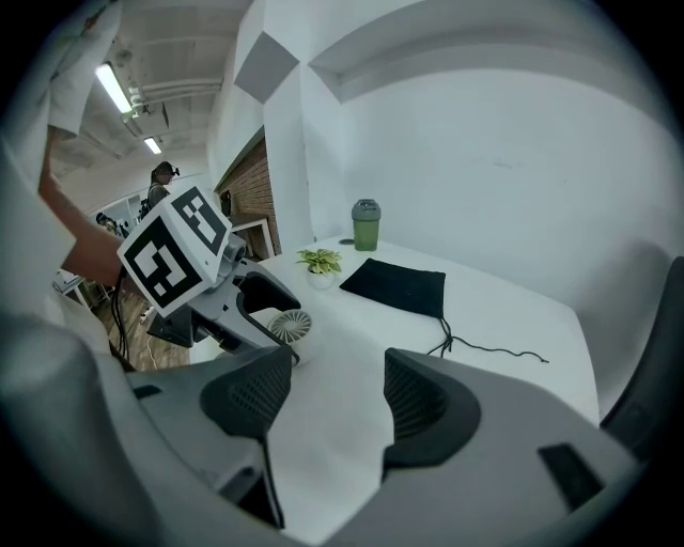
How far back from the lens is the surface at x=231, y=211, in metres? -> Approx. 2.535m.
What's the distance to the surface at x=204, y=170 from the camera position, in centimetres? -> Approx. 327.4cm.
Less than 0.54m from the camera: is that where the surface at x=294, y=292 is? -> Yes.
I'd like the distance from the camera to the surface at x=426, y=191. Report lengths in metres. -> Approx. 0.448m.
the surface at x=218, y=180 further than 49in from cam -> Yes.
